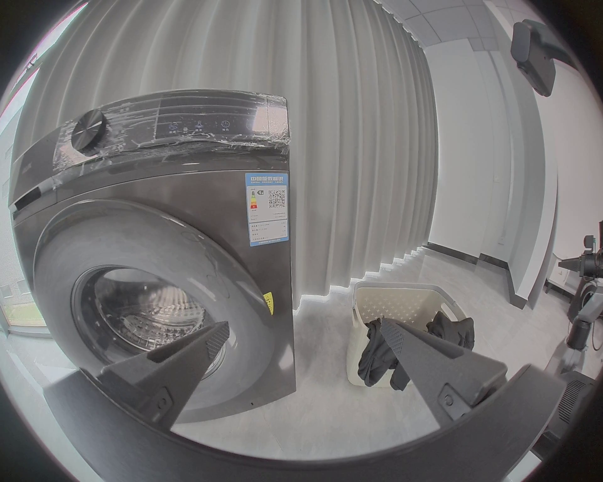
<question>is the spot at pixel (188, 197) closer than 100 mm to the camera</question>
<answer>No.</answer>
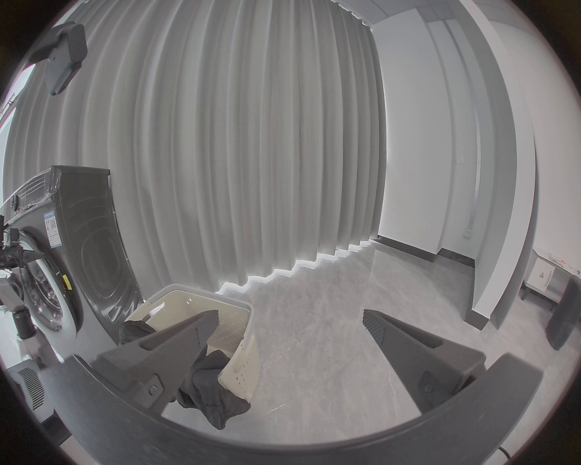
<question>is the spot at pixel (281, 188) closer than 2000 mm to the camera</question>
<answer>Yes.</answer>
